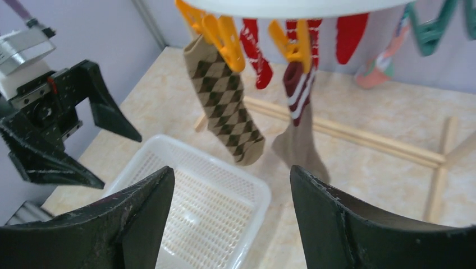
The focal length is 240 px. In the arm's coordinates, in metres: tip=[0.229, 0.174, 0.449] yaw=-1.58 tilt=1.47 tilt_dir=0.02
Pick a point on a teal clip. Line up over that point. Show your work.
Teal clip: pixel (429, 31)
Spot straight below the gripper: (275, 261)
Error right in the picture ≈ 0.164 m
Error up in the picture ≈ 0.118 m
Picture right, in the arm's axes = (cos(yaw), sin(yaw)) = (cos(-1.58), sin(-1.58)) = (-0.009, -1.000)
Picture up, in the arm's axes = (-sin(yaw), cos(yaw)) = (1.000, -0.009)
Move = error right × picture right + error up × picture up = 0.164 × (-0.009, -1.000) + 0.118 × (1.000, -0.009) = (0.117, -0.165) m
Target = tip + move = (0.229, 0.174) + (0.117, -0.165) = (0.346, 0.009) m
Length of the move = √(0.117² + (-0.165)²) = 0.202 m
Lined up already (within 0.02 m)? 0.202 ≥ 0.02, so no
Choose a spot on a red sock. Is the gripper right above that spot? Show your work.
Red sock: pixel (248, 35)
Spot straight below the gripper: (275, 261)
Error right in the picture ≈ -0.003 m
Error up in the picture ≈ 0.362 m
Picture right, in the arm's axes = (cos(yaw), sin(yaw)) = (cos(-1.58), sin(-1.58)) = (-0.009, -1.000)
Picture up, in the arm's axes = (-sin(yaw), cos(yaw)) = (1.000, -0.009)
Move = error right × picture right + error up × picture up = -0.003 × (-0.009, -1.000) + 0.362 × (1.000, -0.009) = (0.362, 0.000) m
Target = tip + move = (0.229, 0.174) + (0.362, 0.000) = (0.591, 0.174) m
Length of the move = √(0.362² + 0.000²) = 0.362 m
Lined up (within 0.02 m)? 0.362 ≥ 0.02, so no
